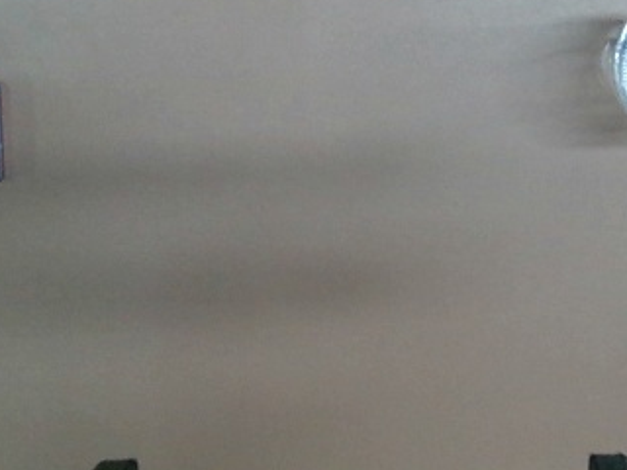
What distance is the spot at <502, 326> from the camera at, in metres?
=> 0.637
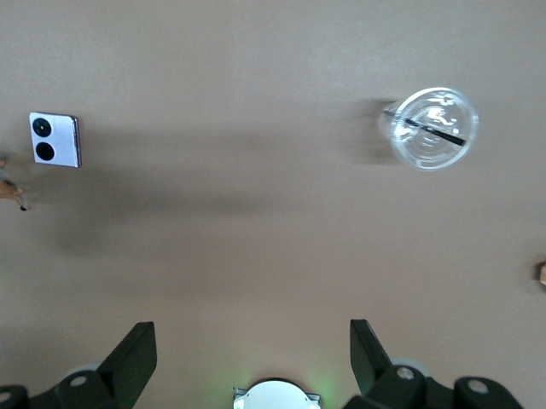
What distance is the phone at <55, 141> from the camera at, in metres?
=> 0.545
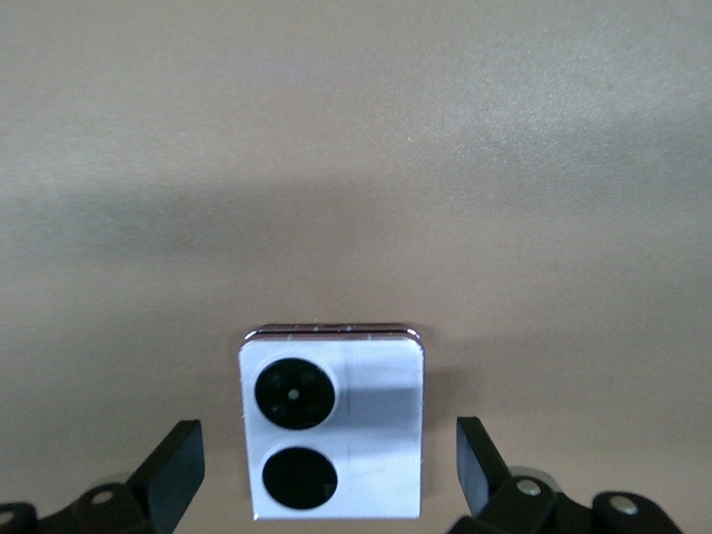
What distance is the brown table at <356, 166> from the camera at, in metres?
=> 0.164
